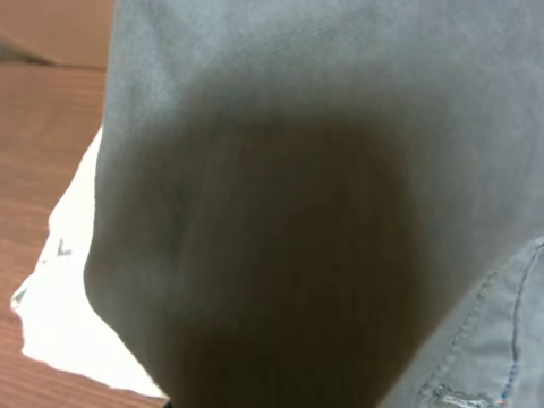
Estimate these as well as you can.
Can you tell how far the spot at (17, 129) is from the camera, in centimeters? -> 40.9 cm
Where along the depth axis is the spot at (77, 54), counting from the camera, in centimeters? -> 37.3 cm
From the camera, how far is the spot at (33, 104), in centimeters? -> 41.2 cm
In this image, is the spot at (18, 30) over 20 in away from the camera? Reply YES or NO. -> NO
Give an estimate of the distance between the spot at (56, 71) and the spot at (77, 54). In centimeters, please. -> 6.2 cm
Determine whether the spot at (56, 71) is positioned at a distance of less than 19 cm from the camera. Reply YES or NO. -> NO
